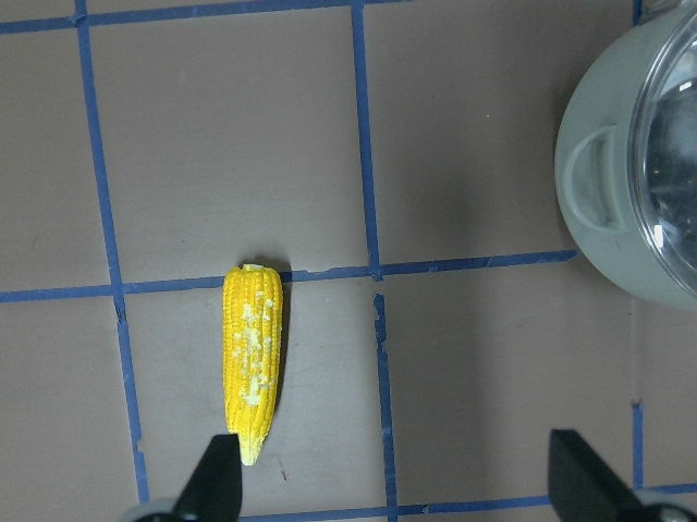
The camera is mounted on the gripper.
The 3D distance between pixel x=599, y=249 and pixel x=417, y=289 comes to 154 millimeters.
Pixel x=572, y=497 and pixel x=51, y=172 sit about 478 millimeters from each other.
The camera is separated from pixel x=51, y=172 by 451 millimeters.
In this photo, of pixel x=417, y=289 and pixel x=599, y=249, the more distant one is pixel x=417, y=289.
